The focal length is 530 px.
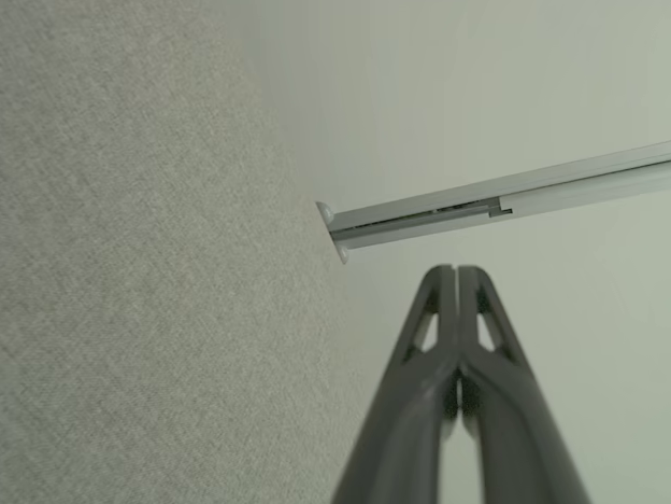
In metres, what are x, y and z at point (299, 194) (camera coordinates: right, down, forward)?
(-0.025, -0.041, 0.396)

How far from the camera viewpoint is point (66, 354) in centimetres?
19.1

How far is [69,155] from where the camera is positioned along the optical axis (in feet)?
0.68

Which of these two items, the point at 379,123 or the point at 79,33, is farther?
the point at 379,123

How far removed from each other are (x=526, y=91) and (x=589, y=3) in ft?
0.42

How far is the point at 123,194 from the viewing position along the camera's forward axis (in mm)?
226

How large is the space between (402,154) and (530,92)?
194mm

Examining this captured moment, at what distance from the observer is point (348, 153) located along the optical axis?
0.75m

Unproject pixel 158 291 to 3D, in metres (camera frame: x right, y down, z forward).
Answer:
(-0.068, 0.015, 0.235)

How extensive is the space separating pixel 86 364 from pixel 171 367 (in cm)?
4.0

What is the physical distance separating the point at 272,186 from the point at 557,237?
21.03 inches

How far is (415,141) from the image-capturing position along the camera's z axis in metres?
0.71

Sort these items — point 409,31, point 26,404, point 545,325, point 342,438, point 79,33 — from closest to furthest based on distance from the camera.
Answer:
point 26,404 → point 79,33 → point 342,438 → point 409,31 → point 545,325

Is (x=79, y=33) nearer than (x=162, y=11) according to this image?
Yes

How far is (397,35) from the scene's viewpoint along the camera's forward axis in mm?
638

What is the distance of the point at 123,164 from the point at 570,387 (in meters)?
0.88

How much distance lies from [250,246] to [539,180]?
43.7 cm

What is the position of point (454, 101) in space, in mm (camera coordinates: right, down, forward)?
(149, -194, 668)

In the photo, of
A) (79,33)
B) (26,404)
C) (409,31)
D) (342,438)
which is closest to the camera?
(26,404)

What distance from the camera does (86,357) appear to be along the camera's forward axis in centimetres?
19.8

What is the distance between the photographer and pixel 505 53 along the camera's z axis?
615mm

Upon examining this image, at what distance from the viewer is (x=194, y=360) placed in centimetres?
24.5

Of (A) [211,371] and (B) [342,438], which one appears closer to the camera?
(A) [211,371]
